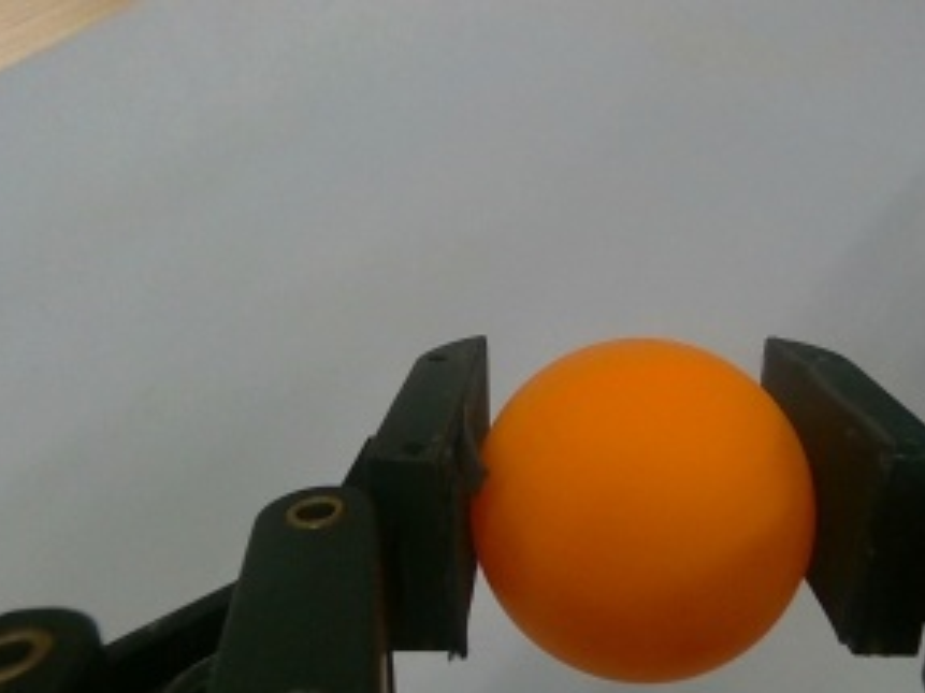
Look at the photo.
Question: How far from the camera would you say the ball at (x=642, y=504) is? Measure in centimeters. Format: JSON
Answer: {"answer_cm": 8}

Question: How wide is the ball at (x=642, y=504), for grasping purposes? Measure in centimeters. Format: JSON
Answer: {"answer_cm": 4}

